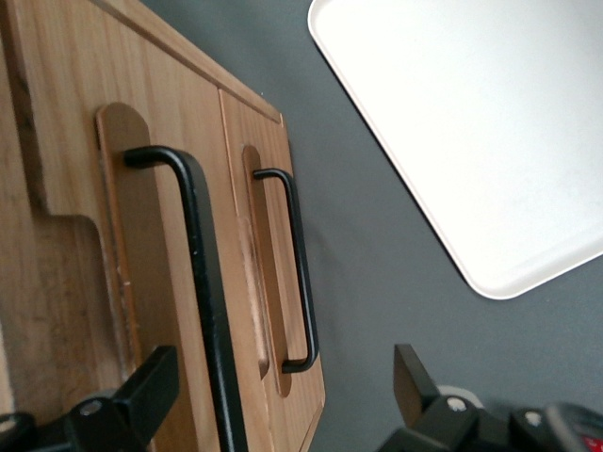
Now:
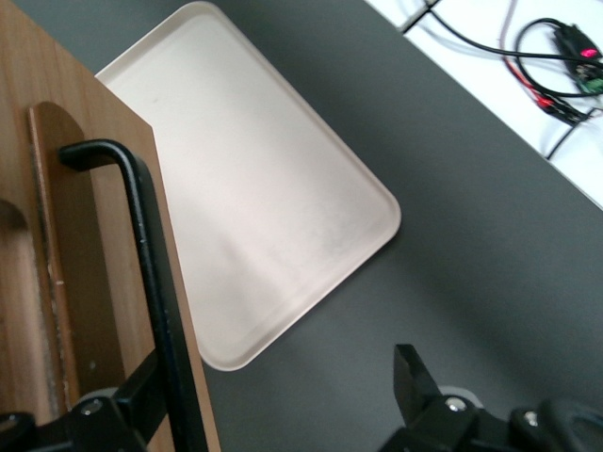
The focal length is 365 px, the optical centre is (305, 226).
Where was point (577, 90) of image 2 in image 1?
out of view
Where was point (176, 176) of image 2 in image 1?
[457, 82]
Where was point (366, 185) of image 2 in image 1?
out of view
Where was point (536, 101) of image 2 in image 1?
out of view
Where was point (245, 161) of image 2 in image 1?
[547, 70]
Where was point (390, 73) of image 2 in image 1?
out of view
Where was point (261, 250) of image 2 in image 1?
[549, 179]
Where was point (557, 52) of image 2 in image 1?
out of view
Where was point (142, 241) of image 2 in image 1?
moved
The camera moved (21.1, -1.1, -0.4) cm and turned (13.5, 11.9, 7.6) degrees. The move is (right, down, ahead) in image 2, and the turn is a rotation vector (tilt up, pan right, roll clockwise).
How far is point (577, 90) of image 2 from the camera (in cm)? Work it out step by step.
Match in image 1: out of view, so can't triangulate
Estimated depth ≈ 42.1 cm
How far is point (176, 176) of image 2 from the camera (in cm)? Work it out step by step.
Match in image 1: (457, 82)
Lens distortion: small
With the camera's turn undone = (457, 82) rotated by (-13.5, -11.9, -7.6) degrees = (355, 168)
Shift in x = 355 - 176 = 179 px
Pixels from centre = 355 - 305 = 50 px
Depth = (focal length · move right - pixels from centre · move ahead) / shift = (365 · 21.1 - 50 · (-0.4)) / 179 = (7701.5 - (-20)) / 179 = 7721.5 / 179 = 43.1 cm
